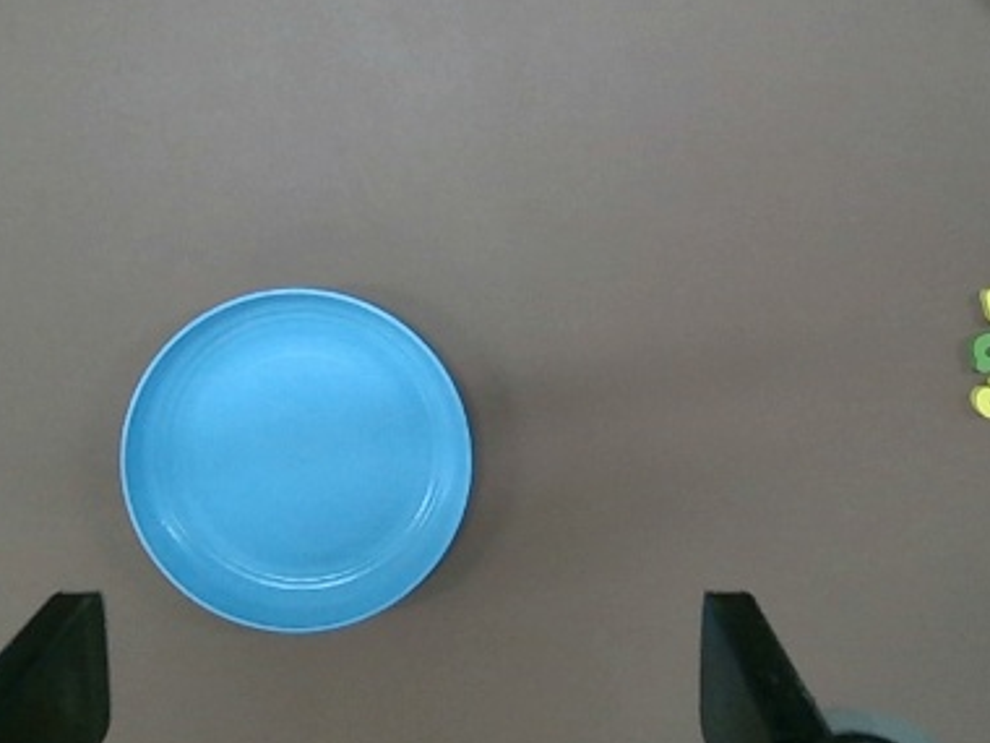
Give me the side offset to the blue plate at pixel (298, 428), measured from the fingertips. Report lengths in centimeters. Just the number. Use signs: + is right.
-9.2

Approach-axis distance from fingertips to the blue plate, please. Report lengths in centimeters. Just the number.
42.0

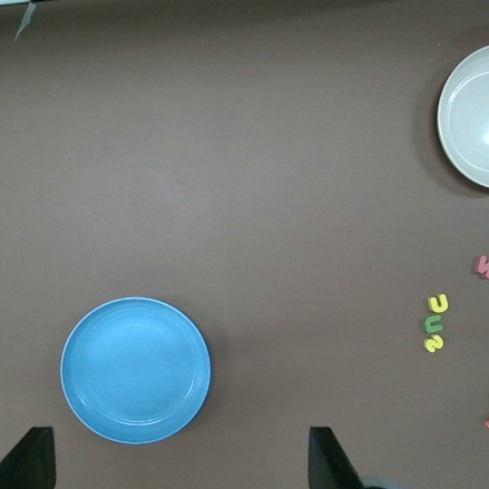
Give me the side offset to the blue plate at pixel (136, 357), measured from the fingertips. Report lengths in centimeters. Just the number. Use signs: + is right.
-9.2

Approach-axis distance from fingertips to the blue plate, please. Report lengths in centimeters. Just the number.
42.0

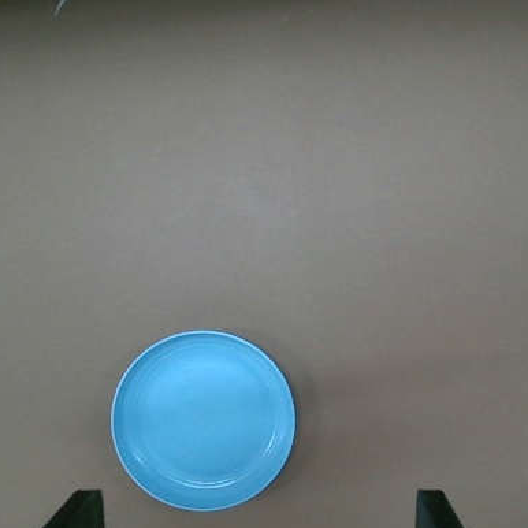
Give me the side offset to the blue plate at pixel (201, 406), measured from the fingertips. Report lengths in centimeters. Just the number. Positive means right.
-9.5

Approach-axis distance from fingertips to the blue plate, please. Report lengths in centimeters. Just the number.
41.9

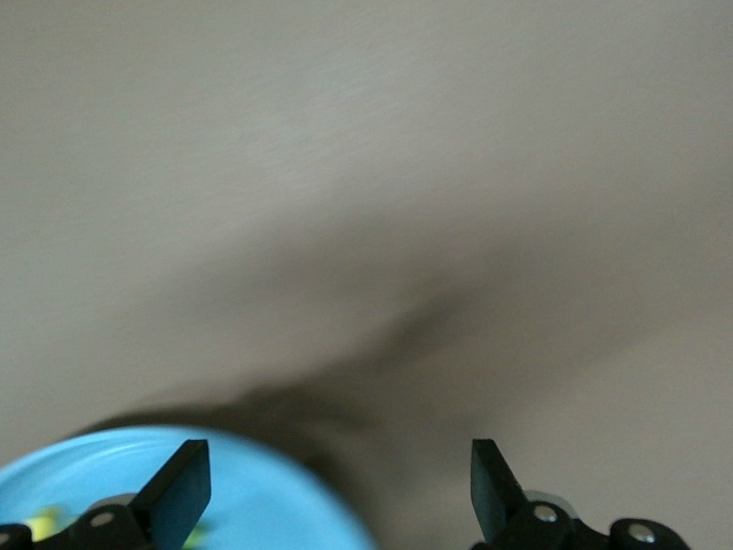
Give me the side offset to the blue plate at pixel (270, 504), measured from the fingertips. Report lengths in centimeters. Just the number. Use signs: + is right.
-3.6

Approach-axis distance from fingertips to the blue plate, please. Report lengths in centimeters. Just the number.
3.6

